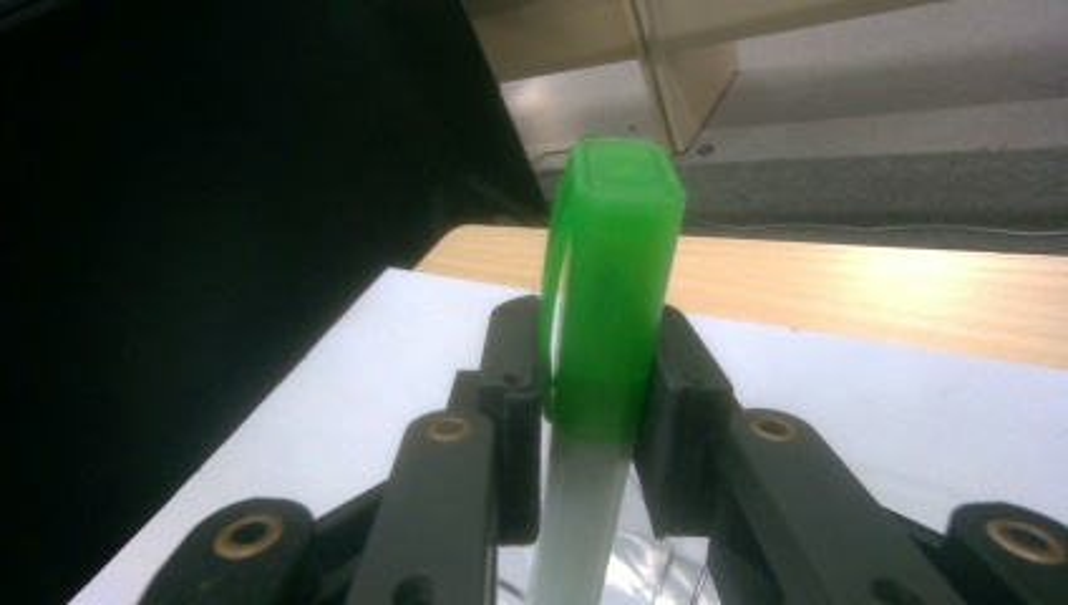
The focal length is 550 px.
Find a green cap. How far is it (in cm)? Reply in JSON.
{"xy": [620, 197], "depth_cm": 7.2}
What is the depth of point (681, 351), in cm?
8.2
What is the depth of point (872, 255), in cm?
36.1
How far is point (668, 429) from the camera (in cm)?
7.6
